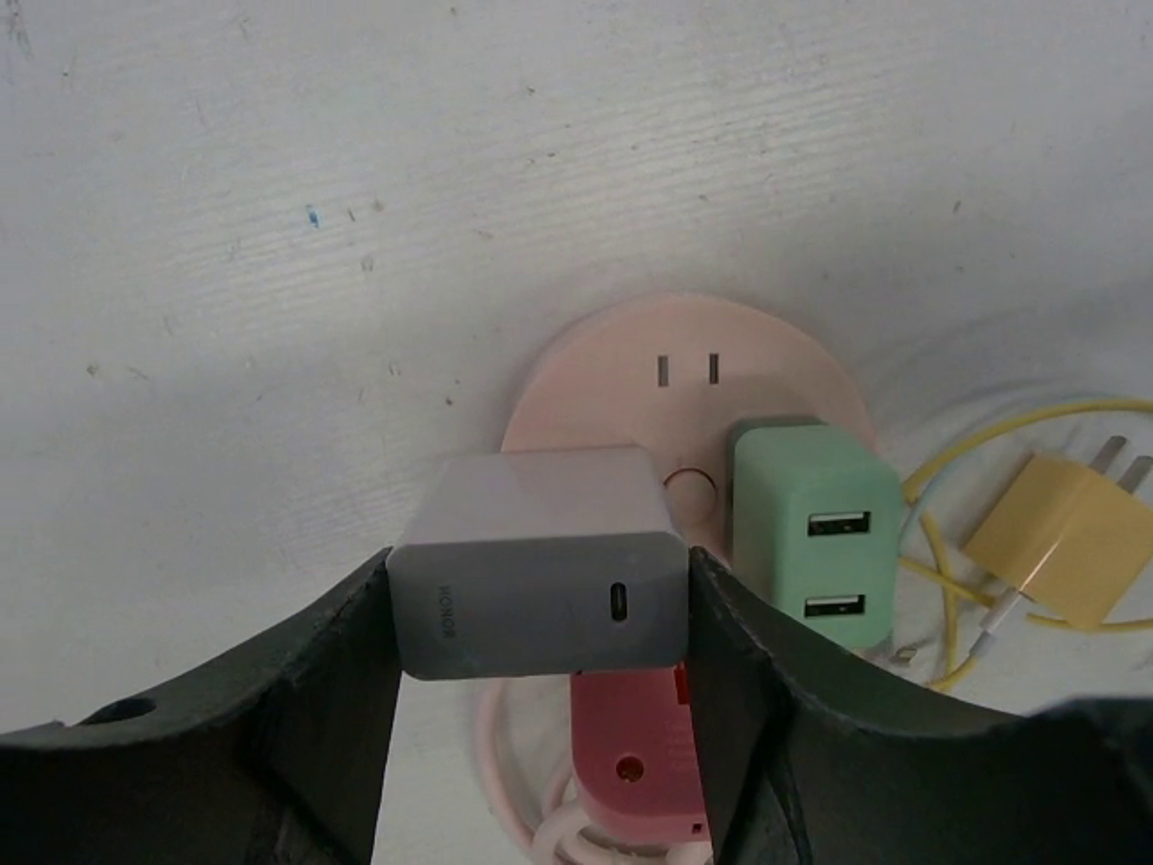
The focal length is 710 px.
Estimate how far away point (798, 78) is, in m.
0.196
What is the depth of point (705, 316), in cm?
17.0
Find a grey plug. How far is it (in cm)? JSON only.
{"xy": [539, 525], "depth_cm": 12.7}
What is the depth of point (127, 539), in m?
0.211
